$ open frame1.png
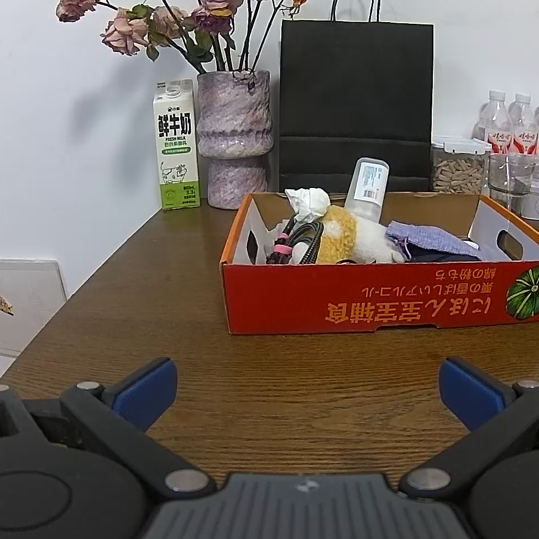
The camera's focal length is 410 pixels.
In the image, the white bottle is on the right.
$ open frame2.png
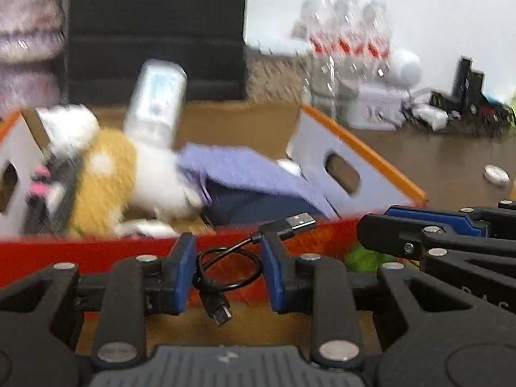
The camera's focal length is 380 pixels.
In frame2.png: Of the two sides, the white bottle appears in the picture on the left.
